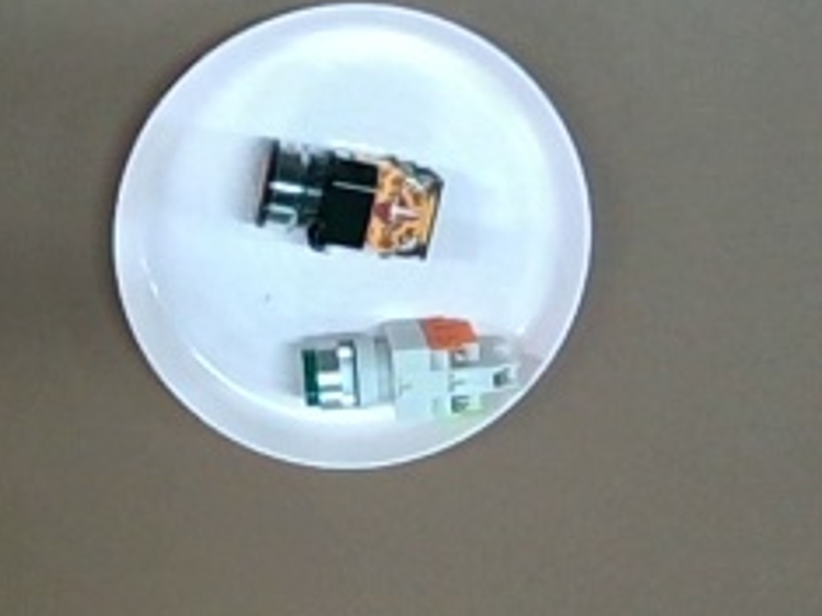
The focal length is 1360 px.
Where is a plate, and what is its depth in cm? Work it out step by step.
Position in the image: (225, 295)
Edges: (117, 236), (589, 236)
Span in the image = 589 - 117 = 472 px
True span ≈ 18.4 cm
Depth = focal length · true span / span in the image = 1360 · 18.4 / 472 = 53.0 cm
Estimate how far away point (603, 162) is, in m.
0.54
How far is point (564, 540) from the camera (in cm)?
57.4
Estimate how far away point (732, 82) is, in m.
0.53
